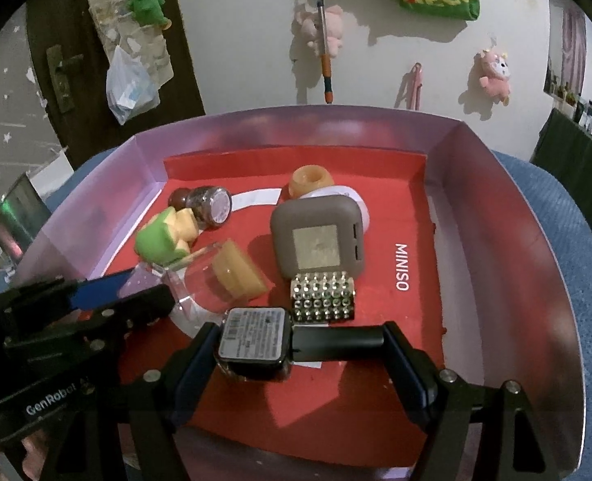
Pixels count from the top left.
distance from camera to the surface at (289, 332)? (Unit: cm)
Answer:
10.7 cm, roughly.
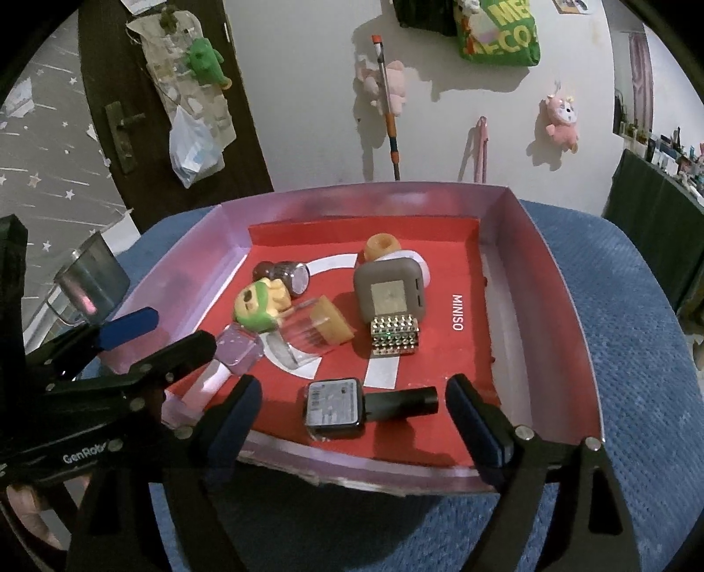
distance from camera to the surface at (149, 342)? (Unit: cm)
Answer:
19.8 cm, roughly.
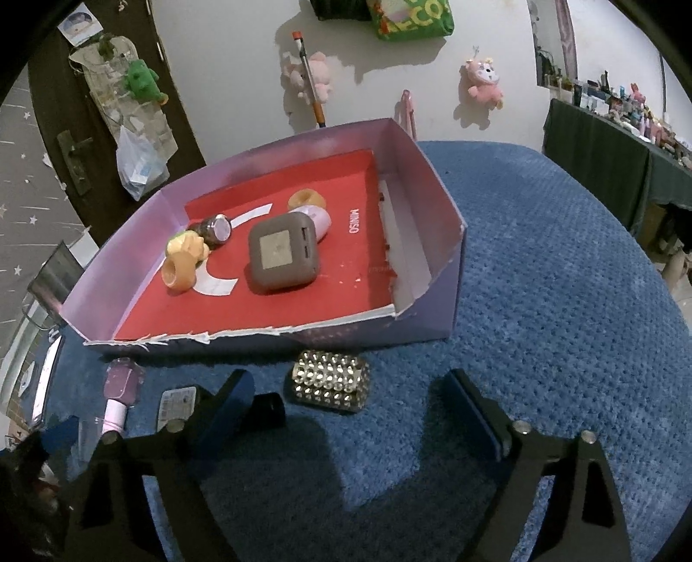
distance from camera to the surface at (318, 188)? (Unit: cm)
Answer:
27.1 cm, roughly.
